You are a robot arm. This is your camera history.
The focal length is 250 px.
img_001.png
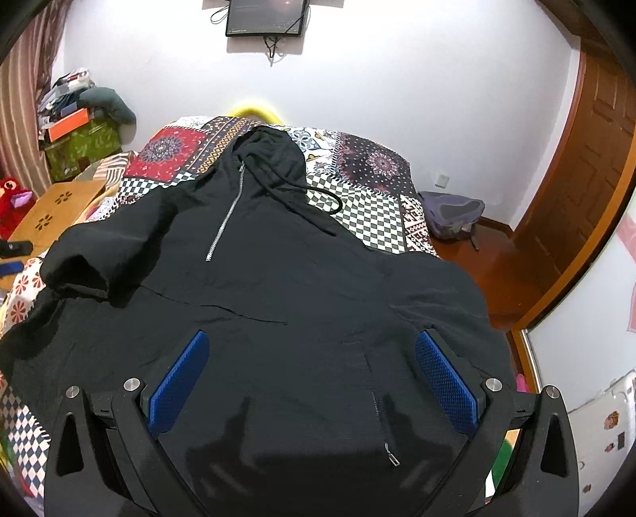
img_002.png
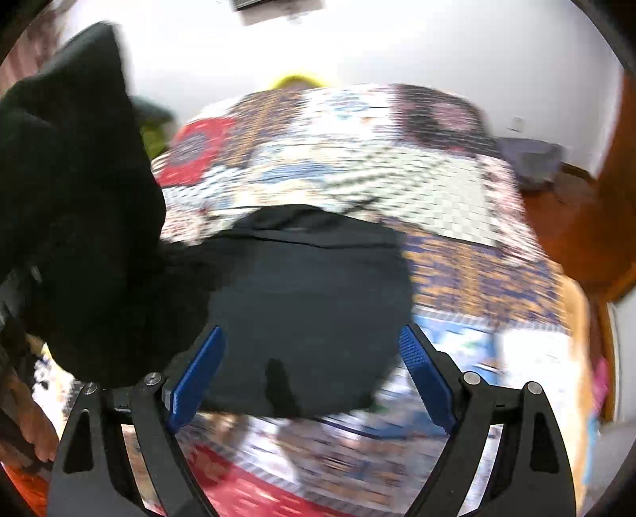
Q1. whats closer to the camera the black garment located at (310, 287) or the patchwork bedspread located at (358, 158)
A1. black garment

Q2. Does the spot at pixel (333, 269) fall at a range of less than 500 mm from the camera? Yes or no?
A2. Yes.

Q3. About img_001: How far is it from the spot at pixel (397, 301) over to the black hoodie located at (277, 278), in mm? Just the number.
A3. 151

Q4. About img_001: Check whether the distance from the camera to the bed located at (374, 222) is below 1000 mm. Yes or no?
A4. Yes.

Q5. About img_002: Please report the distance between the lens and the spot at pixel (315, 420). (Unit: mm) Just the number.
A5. 172

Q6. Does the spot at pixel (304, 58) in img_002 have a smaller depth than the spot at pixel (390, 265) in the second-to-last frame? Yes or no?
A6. No.

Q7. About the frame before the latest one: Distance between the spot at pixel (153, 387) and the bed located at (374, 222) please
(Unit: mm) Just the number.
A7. 479

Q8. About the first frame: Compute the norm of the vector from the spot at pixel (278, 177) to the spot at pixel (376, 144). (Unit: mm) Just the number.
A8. 434

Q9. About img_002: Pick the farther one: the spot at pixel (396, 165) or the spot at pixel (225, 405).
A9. spot at pixel (396, 165)

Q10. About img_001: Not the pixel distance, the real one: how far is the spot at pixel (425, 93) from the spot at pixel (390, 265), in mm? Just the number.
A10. 1237

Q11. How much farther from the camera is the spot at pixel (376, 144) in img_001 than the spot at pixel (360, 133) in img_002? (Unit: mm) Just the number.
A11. 254

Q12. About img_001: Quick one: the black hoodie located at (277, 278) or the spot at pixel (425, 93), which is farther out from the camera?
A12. spot at pixel (425, 93)

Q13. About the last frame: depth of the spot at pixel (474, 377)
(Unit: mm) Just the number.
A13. 68

